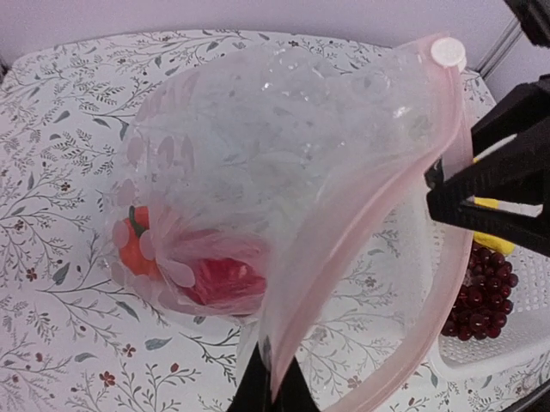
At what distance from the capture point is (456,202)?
113mm

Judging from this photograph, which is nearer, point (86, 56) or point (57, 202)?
point (57, 202)

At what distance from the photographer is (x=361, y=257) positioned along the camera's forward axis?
0.342 m

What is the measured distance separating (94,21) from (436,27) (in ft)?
2.314

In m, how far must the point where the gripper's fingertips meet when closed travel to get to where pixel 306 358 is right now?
0.231

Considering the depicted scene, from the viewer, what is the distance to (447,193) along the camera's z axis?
4.47 inches

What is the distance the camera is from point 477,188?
103 mm

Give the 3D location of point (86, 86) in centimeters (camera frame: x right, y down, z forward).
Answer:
(-31.3, -19.5, 39.8)

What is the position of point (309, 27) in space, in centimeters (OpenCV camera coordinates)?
(7.4, -34.6, 50.6)

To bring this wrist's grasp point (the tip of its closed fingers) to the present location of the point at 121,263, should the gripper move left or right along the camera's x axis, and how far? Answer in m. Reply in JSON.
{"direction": "left", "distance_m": 0.170}

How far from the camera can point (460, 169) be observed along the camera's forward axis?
0.390 ft

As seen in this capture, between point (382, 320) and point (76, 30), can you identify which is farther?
point (76, 30)

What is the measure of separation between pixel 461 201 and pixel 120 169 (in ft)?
1.201

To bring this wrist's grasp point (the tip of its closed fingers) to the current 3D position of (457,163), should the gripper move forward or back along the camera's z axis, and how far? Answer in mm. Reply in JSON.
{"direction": "forward", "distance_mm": 25}

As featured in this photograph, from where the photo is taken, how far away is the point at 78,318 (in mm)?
269

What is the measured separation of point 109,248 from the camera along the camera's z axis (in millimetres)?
307

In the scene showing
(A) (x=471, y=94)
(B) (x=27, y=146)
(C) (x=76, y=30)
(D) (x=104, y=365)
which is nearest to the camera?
(D) (x=104, y=365)

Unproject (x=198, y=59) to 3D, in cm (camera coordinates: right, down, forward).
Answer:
(-12.5, -24.0, 44.2)

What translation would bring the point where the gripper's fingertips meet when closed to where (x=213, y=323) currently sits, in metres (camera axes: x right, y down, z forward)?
(-0.064, 0.078, 0.199)

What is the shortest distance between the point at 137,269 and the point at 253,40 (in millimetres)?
427

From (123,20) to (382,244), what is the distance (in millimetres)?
588

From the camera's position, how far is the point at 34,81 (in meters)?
0.394

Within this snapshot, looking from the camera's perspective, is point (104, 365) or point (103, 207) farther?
point (103, 207)

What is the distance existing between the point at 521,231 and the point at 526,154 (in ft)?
0.121

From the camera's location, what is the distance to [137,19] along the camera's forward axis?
1.439 ft

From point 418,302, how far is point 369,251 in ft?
0.311

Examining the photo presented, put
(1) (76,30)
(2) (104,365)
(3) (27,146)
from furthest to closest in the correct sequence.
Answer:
1. (1) (76,30)
2. (3) (27,146)
3. (2) (104,365)
